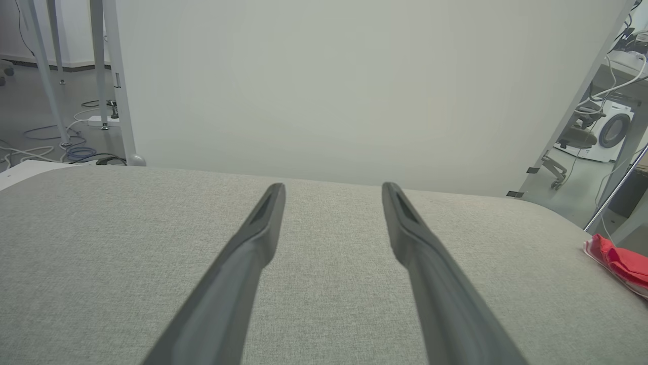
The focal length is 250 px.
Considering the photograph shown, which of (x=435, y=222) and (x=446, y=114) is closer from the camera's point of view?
(x=435, y=222)

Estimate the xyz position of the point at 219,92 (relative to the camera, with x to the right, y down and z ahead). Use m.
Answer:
(-0.256, -0.200, 0.605)

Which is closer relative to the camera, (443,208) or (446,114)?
(443,208)

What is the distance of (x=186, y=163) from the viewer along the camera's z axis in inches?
27.18

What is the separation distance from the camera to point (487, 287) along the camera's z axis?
11.64 inches

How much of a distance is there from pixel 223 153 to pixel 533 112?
875 mm

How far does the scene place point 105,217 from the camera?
11.45 inches

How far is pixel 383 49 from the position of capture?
22.84 inches

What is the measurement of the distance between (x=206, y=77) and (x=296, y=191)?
0.385 m

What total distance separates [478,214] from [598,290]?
0.193 meters

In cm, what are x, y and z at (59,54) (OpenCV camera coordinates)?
(-225.5, -100.9, 196.5)

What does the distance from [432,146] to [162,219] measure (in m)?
0.669

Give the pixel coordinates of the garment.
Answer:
(620, 261)

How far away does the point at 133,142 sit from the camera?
65.6 centimetres

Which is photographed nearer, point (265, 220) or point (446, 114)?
point (265, 220)

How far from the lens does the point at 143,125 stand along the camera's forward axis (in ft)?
2.079

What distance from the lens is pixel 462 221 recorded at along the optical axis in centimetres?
42.8

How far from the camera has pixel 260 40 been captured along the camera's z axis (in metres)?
0.556
